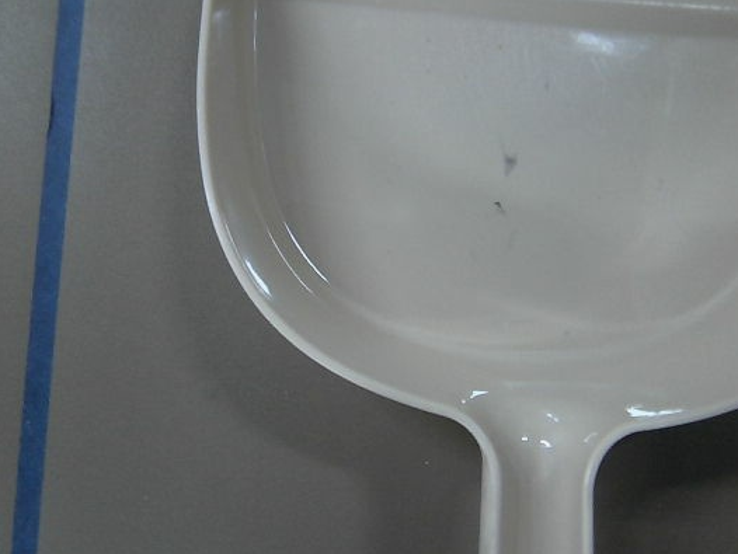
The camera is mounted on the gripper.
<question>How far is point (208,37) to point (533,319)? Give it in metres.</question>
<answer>0.154 m.</answer>
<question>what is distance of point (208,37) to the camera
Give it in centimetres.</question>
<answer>22.9 cm.</answer>
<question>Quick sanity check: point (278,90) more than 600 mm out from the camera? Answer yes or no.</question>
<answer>No.</answer>
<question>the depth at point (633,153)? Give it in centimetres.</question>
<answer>24.5 cm.</answer>
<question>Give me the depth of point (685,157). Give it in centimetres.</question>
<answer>24.4 cm.</answer>
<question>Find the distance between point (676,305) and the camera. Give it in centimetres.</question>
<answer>24.1 cm.</answer>
